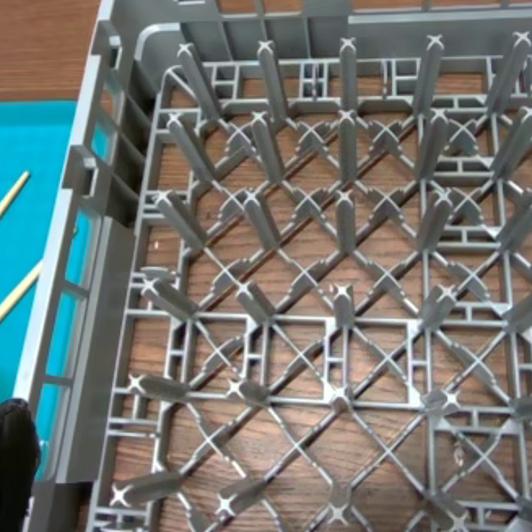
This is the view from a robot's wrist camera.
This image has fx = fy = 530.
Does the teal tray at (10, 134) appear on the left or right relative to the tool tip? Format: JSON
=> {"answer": "left"}
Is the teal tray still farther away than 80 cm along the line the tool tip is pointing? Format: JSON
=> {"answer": false}
